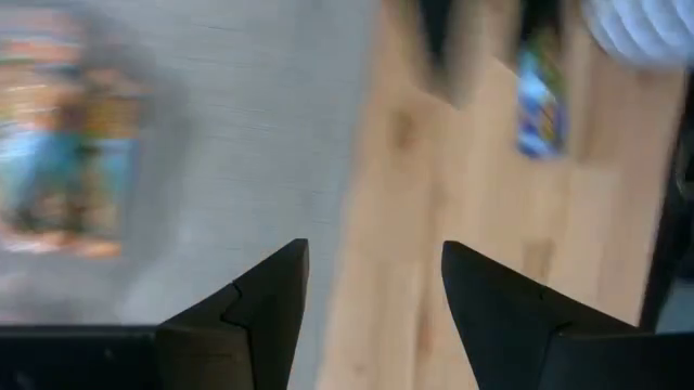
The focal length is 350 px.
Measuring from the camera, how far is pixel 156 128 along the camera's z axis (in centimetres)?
25.9

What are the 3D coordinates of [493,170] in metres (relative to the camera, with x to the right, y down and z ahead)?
(0.124, -0.024, 0.300)

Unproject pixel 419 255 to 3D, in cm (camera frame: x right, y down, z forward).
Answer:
(6.0, 4.9, 30.4)

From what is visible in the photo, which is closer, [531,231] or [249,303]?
[249,303]

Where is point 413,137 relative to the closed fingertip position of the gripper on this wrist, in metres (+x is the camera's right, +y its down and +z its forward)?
(0.042, -0.069, 0.177)

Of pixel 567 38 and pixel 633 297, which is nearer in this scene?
pixel 567 38

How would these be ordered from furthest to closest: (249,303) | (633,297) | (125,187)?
(633,297), (125,187), (249,303)

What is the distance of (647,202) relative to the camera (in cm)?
32.6

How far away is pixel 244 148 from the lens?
27.0 cm

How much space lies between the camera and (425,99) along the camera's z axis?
28.2 centimetres

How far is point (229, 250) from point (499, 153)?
0.783ft

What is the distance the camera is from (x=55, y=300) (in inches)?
10.56

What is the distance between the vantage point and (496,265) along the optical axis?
0.087m

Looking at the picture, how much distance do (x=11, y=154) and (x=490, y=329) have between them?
293mm

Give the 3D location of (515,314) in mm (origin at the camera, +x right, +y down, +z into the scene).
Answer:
(34, 24, 71)

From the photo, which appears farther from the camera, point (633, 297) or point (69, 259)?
point (633, 297)

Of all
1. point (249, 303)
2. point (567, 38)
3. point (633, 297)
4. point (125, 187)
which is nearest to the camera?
point (249, 303)

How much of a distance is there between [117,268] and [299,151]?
0.554 feet

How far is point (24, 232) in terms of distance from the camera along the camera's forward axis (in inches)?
9.17

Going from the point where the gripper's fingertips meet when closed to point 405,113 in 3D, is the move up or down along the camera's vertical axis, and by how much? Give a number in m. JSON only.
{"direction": "up", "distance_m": 0.087}

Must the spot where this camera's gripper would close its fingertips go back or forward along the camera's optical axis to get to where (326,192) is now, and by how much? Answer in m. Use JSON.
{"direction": "forward", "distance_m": 0.175}

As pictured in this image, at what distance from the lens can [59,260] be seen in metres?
0.264

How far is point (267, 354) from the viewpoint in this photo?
0.065 meters

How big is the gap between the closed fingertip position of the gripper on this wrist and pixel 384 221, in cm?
18.6

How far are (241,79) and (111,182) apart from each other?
0.399 ft

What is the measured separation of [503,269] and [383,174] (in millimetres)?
206

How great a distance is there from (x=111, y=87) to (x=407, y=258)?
260mm
